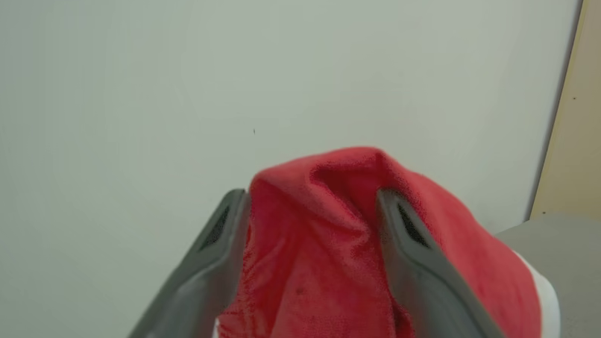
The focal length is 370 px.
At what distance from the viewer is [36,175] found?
0.52 m

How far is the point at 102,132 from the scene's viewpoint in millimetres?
553

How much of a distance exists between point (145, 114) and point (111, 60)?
9.4 centimetres

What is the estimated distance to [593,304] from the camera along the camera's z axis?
0.61 meters

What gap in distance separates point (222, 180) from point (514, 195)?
50.44 inches

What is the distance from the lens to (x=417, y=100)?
974 mm

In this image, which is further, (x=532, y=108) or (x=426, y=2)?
(x=532, y=108)

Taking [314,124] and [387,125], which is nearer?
[314,124]

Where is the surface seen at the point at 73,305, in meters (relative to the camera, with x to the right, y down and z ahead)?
(-0.369, 0.222, 0.584)

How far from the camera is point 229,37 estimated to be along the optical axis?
635 mm

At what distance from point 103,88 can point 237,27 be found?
0.24 m

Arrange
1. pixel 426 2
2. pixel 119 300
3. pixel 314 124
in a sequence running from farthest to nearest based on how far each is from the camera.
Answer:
1. pixel 426 2
2. pixel 314 124
3. pixel 119 300

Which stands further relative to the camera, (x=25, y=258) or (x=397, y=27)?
(x=397, y=27)

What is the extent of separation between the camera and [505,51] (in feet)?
3.84

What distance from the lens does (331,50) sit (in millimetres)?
769

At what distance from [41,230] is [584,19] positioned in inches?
63.53

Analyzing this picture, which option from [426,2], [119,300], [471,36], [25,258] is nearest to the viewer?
[25,258]

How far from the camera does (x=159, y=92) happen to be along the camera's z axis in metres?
0.59

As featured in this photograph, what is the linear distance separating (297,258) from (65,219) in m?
0.56

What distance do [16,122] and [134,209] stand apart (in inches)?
8.24

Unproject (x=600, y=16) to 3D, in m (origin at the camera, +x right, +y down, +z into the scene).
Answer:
(0.987, -0.501, 1.154)

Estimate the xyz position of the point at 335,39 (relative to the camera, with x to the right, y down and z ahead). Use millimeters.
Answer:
(75, -273, 769)

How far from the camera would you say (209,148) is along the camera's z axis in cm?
66.2
